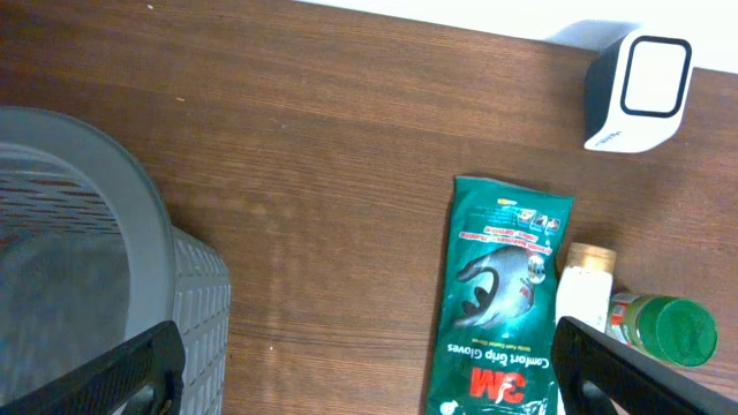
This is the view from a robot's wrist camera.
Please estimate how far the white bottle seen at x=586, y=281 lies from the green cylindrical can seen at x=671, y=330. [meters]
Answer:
0.084
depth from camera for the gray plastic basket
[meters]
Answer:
0.398
